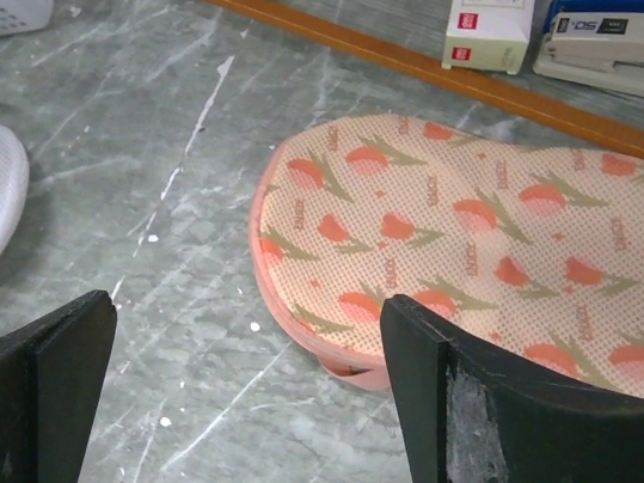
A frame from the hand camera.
- Is the surface at (388, 71) less than 900 millimetres from the camera? (yes/no)
- yes
- which is nearer, the surface at (545, 216) or the surface at (49, 417)
- the surface at (49, 417)
- hey which is further back, the surface at (44, 342) or the surface at (565, 107)
- the surface at (565, 107)
- What's the z-distance of the surface at (641, 276) from the camera?
- 338 millimetres
- From the camera, how far is the surface at (301, 286)?
- 348 millimetres
- Could you tell me how far apart the surface at (388, 71) and the surface at (49, 417) really are?
- 388 millimetres
